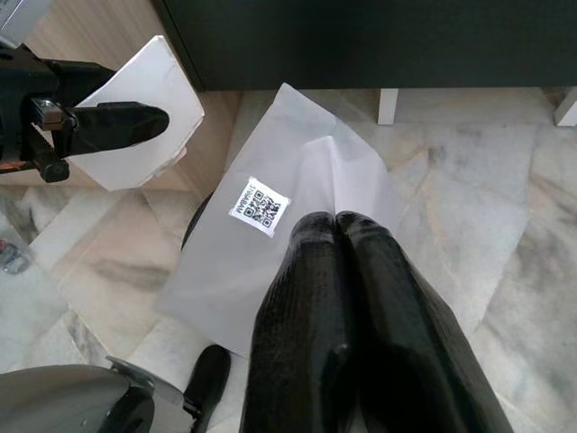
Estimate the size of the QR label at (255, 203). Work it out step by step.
Real span ~ 1.6 cm
Edges: (241, 195), (280, 218)
Span in pixels = sqrt((280 - 241)**2 + (218 - 195)**2) = 45 px
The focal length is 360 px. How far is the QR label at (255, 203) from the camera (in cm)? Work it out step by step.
Distance from the camera = focal length * real span / span in pixels = 360 * 1.6 / 45 = 12.8 cm
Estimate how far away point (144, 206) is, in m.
0.91
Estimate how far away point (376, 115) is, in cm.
91.6
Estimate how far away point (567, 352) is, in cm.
64.0
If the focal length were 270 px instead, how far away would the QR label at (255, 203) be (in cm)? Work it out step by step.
Distance from the camera = focal length * real span / span in pixels = 270 * 1.6 / 45 = 9.6 cm
